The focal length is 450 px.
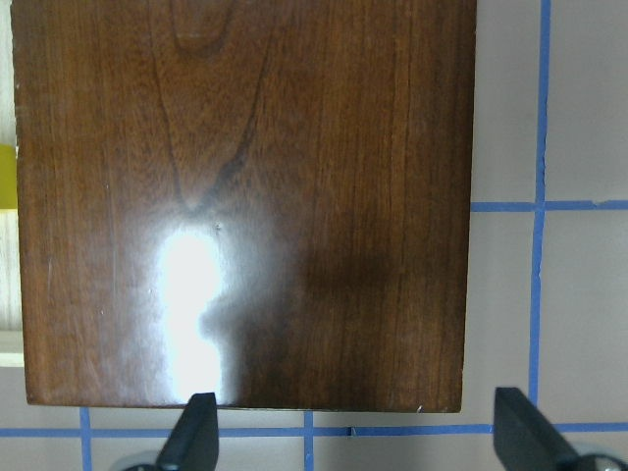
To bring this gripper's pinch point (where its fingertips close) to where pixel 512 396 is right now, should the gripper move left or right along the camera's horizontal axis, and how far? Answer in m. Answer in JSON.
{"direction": "right", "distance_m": 0.046}

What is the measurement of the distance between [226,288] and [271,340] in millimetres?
40

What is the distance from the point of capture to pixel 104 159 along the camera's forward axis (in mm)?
258

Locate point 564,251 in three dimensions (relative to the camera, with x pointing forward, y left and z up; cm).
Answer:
(48.0, -26.2, -1.5)

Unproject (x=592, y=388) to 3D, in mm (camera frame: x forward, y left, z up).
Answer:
(492, -299, -164)

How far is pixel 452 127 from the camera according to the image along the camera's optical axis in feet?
0.842

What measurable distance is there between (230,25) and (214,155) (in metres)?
0.073

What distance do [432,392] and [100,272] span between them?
0.207m

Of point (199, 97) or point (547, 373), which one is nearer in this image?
point (199, 97)

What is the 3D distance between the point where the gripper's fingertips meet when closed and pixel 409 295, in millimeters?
116

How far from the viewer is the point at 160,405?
10.67 inches

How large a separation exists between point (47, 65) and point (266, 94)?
12.3cm

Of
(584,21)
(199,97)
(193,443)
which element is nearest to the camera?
(193,443)

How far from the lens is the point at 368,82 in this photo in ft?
0.838

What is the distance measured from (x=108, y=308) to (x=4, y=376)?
0.331 m

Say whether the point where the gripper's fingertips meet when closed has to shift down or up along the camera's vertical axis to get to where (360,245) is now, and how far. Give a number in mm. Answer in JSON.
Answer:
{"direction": "up", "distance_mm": 53}

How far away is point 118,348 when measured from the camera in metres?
0.268

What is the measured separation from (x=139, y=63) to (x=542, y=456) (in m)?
0.259

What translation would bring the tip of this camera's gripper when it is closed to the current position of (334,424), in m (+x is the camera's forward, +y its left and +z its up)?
(0.332, -0.006, -0.145)

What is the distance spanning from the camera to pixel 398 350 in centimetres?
26.8

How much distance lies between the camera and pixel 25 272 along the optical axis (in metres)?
0.264

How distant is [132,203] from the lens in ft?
0.856

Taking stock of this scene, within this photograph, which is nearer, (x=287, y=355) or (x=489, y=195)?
(x=287, y=355)

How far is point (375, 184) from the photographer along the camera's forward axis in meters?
0.260

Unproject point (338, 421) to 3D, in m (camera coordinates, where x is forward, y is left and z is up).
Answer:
(0.492, -0.023, -0.199)

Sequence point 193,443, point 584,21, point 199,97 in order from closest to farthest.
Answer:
point 193,443 < point 199,97 < point 584,21
